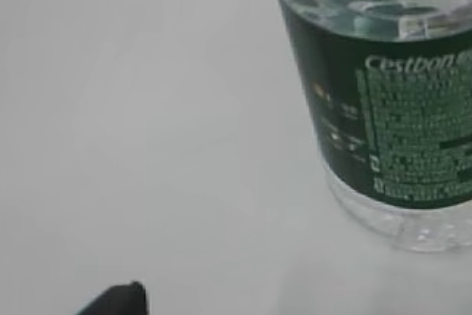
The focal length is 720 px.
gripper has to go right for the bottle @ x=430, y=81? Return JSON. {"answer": true}
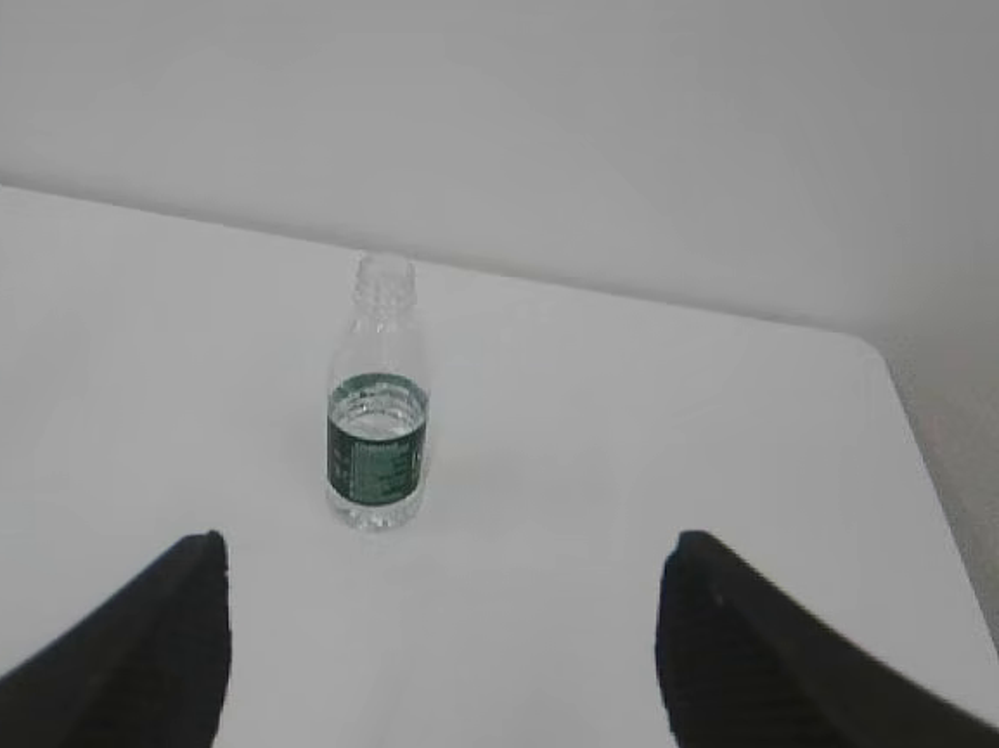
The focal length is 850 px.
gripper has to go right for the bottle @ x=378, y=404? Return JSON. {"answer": false}
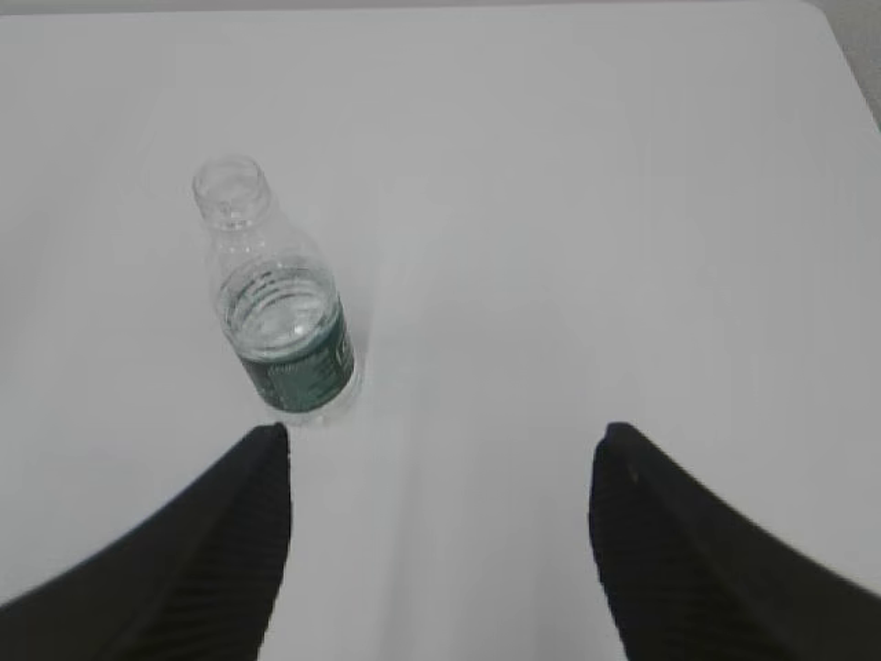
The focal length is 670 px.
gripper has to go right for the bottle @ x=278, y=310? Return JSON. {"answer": false}
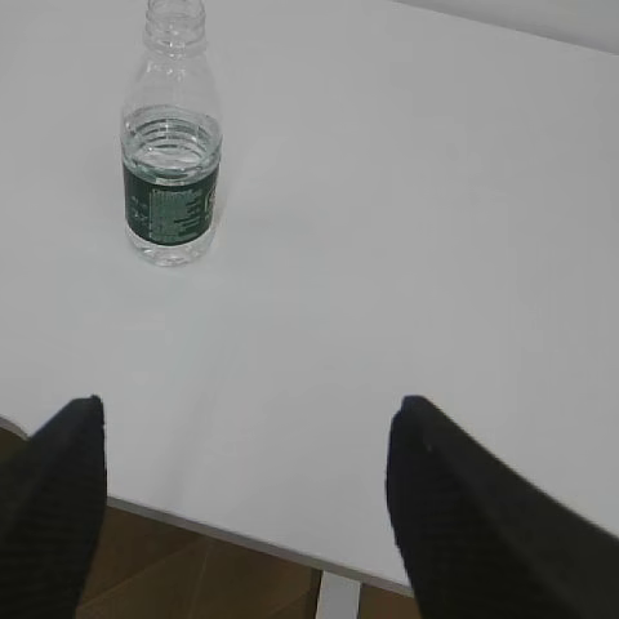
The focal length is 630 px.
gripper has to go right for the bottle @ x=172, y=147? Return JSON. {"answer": false}
